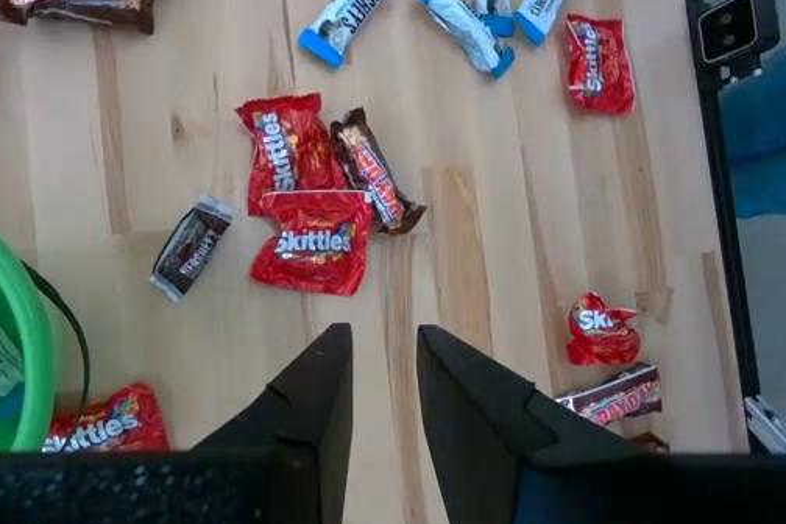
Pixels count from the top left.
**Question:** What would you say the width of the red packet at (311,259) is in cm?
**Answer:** 6.5 centimetres

